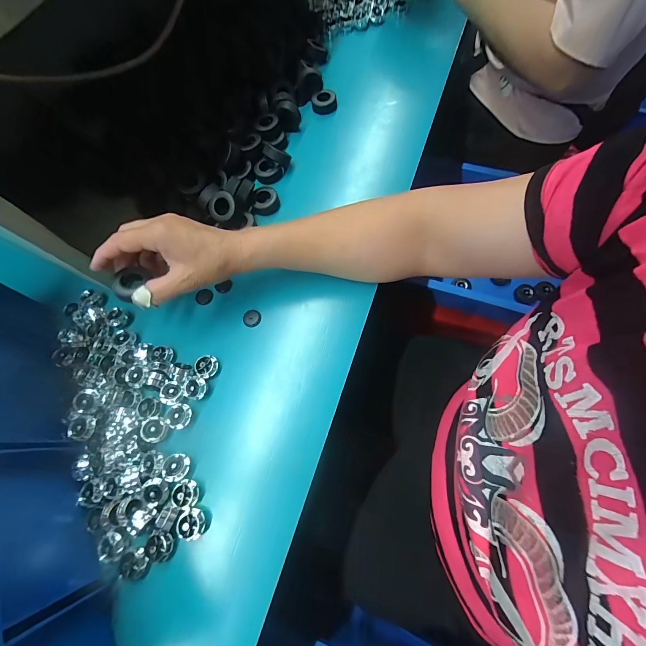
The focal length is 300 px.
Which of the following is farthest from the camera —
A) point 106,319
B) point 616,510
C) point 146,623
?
point 106,319

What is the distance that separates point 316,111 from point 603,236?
1.480ft

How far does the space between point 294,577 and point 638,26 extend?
0.83 meters

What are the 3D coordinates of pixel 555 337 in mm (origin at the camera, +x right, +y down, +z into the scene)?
(175, 11, 226)

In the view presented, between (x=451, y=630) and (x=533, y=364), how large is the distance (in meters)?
0.38

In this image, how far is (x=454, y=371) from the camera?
0.54m

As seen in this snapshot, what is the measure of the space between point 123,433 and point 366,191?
1.337 ft

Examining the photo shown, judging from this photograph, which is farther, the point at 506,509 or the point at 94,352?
the point at 94,352

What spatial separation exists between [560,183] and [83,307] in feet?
1.65

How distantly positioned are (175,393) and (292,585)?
1.040ft

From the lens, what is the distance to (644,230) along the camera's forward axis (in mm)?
171

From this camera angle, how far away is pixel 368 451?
524mm

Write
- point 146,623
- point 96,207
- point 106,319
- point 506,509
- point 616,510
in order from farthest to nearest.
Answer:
1. point 96,207
2. point 106,319
3. point 146,623
4. point 506,509
5. point 616,510

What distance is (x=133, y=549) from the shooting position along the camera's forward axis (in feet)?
0.92

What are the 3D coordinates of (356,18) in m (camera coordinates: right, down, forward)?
(0.063, -0.577, 0.572)

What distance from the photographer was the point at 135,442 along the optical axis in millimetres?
305

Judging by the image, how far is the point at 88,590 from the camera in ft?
0.83

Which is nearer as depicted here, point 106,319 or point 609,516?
point 609,516

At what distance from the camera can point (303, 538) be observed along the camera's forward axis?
17.79 inches

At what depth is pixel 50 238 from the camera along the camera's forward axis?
0.987ft

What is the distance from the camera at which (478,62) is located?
57.4cm

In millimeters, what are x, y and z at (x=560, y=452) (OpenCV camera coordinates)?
(159, 86, 201)

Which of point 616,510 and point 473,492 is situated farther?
point 473,492
